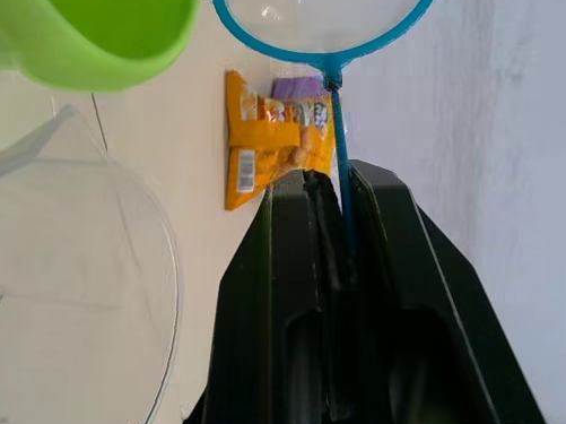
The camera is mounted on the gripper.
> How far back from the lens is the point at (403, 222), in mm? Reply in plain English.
I'd say 67 mm.
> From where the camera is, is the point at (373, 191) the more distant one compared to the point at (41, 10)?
No.
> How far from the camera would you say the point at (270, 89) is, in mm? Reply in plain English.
Approximately 527 mm.
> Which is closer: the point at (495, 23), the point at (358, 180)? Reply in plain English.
The point at (358, 180) is nearer.
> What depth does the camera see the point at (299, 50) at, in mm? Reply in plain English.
About 139 mm.
